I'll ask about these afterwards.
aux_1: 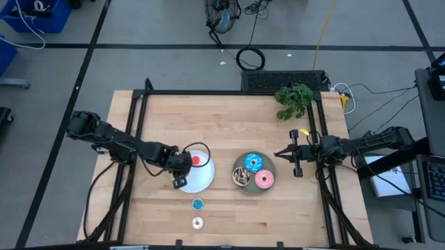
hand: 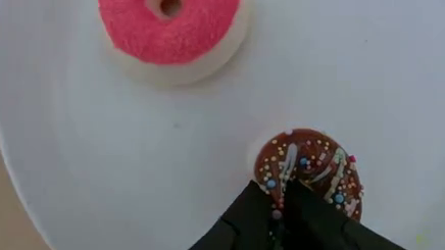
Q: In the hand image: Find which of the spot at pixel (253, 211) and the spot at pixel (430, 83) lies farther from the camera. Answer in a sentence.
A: Of the pair the spot at pixel (253, 211) and the spot at pixel (430, 83), the one farther out is the spot at pixel (430, 83).
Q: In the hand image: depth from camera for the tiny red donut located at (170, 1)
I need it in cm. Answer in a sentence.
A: The distance between the lens and the tiny red donut located at (170, 1) is 11.0 centimetres.
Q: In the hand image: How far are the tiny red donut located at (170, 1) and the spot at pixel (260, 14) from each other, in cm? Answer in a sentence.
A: Measured point to point, the tiny red donut located at (170, 1) and the spot at pixel (260, 14) are 3.2 centimetres apart.
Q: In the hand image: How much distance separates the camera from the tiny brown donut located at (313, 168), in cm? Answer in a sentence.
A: Along the camera's viewing axis, the tiny brown donut located at (313, 168) is 10.4 centimetres out.
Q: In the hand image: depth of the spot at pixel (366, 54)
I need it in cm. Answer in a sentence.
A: The estimated depth of the spot at pixel (366, 54) from the camera is 12.1 centimetres.
